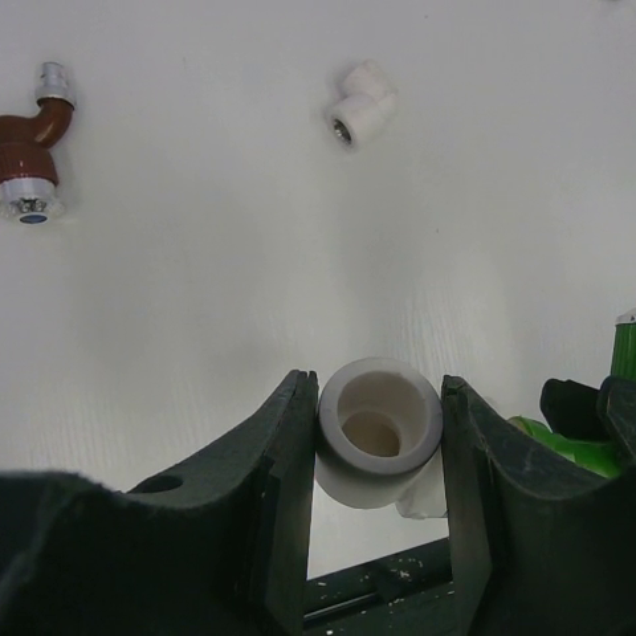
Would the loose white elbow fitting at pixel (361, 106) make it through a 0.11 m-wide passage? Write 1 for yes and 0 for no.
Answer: 1
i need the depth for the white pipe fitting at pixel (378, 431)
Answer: 0.146 m
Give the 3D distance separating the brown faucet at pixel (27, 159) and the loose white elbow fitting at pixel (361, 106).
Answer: 0.223 m
